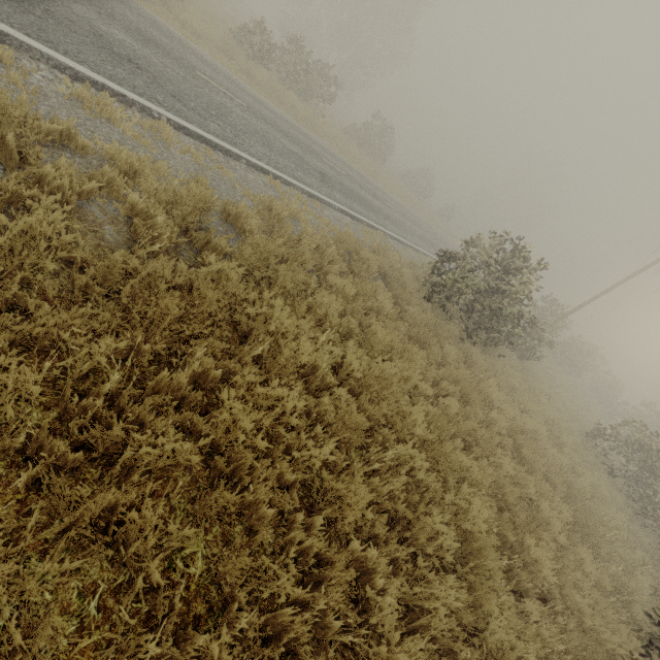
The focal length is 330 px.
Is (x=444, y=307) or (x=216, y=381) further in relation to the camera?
(x=444, y=307)

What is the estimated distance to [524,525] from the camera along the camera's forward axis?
5.39 m

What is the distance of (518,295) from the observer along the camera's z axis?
10055mm

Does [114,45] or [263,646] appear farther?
[114,45]

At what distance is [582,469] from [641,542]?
3.74m

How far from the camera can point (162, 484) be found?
2.71 meters

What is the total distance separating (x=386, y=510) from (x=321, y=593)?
176 cm

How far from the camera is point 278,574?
2658mm

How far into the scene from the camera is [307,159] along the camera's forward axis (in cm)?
1196

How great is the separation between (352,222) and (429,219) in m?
25.7

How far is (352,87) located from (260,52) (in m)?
29.9

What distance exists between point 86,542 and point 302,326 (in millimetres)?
3268

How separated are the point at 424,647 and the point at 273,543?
5.63 ft

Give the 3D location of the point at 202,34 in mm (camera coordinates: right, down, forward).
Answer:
(-5165, -11982, 13383)

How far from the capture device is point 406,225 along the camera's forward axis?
742 inches

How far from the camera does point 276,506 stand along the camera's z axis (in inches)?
120

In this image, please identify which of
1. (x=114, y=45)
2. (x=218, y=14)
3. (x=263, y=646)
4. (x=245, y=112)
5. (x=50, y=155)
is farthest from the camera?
(x=218, y=14)

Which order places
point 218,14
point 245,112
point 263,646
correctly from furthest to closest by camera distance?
point 218,14, point 245,112, point 263,646

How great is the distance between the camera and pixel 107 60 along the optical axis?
6.02 meters

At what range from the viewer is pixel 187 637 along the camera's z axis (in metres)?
2.11

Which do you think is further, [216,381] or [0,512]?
[216,381]
